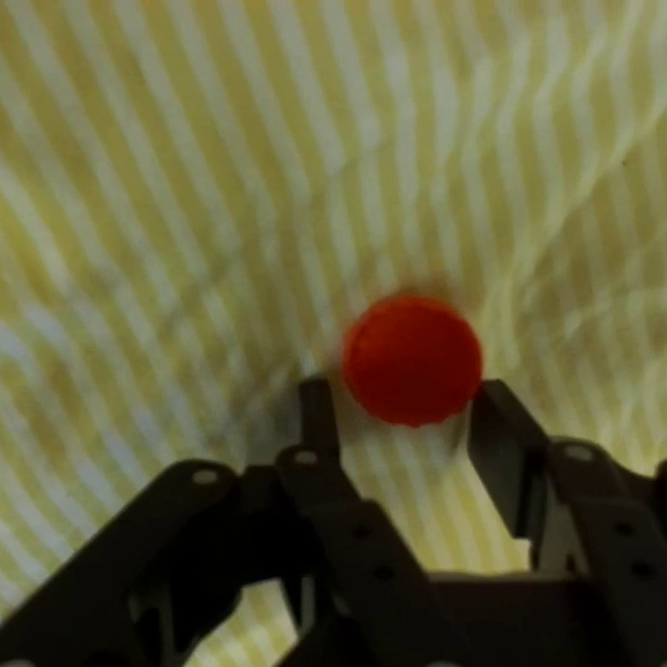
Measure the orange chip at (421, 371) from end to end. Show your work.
Physical span ~ 3.5 cm
Edges: (363, 312), (463, 413)
Span in pixels = sqrt((463 - 363)**2 + (413 - 312)**2) = 142 px
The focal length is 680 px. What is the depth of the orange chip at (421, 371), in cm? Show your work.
Depth = focal length * physical span / span in pixels = 680 * 3.5 / 142 = 16.8 cm
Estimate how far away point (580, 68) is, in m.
0.136
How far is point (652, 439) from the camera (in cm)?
19.2
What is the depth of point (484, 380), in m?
0.172
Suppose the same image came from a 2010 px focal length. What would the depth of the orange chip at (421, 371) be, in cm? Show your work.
Depth = focal length * physical span / span in pixels = 2010 * 3.5 / 142 = 49.5 cm
